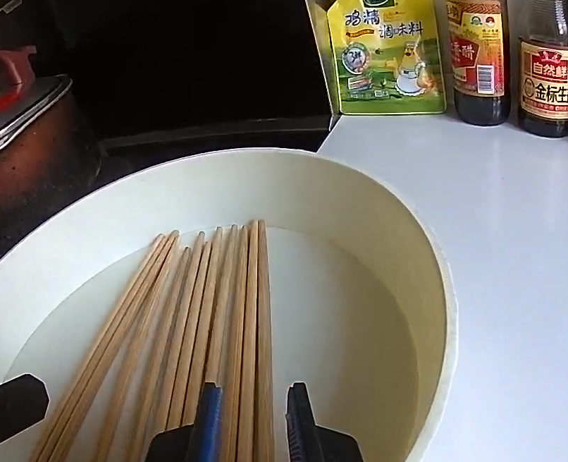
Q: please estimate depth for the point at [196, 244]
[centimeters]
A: Approx. 30.3 cm
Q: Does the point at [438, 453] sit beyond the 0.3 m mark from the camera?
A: Nope
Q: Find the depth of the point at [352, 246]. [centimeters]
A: Approx. 26.0 cm
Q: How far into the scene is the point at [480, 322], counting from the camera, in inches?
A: Approx. 9.2 in
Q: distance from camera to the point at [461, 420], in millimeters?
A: Approx. 188 mm
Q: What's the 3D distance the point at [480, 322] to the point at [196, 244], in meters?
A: Approx. 0.196 m
